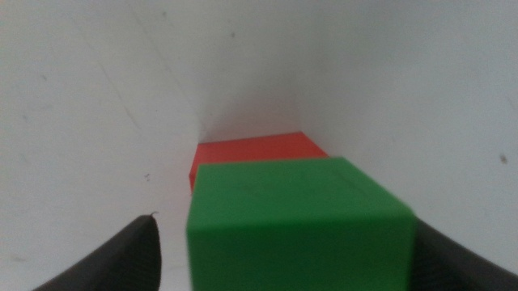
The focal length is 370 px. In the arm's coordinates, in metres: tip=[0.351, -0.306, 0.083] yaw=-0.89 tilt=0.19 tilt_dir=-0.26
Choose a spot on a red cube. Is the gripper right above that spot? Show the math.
Red cube: at (255, 153)
Spot straight below the gripper: (246, 177)
Offset right in the image: about 0.003 m
Offset up in the image: about 0.016 m
Image right, in the arm's axes = (cos(yaw), sin(yaw)) = (cos(-0.89), sin(-0.89)) = (0.629, -0.777)
Image up, in the arm's axes = (-sin(yaw), cos(yaw)) = (0.777, 0.629)
Move = offset right * image right + offset up * image up = 0.003 * (0.629, -0.777) + 0.016 * (0.777, 0.629) = (0.014, 0.008) m
Goal = tip + move = (0.351, -0.306) + (0.014, 0.008) = (0.365, -0.298) m
Distance to move = sqrt(0.014^2 + 0.008^2) = 0.016 m
Lined up (within 0.02 m)? 0.016 < 0.02, so yes
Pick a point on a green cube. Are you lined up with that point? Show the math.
Green cube: at (299, 222)
Spot straight below the gripper: (246, 177)
Offset right in the image: about 0.001 m
Offset up in the image: about 0.021 m, ignoring height (the point only appears below the landing spot because of the viewpoint)
Image right, in the arm's axes = (cos(yaw), sin(yaw)) = (cos(-0.89), sin(-0.89)) = (0.629, -0.777)
Image up, in the arm's axes = (-sin(yaw), cos(yaw)) = (0.777, 0.629)
Move = offset right * image right + offset up * image up = 0.001 * (0.629, -0.777) + 0.021 * (0.777, 0.629) = (0.017, 0.012) m
Goal = tip + move = (0.351, -0.306) + (0.017, 0.012) = (0.368, -0.294) m
Distance to move = sqrt(0.017^2 + 0.012^2) = 0.021 m
Lined up (within 0.02 m)? 0.021 >= 0.02, so no
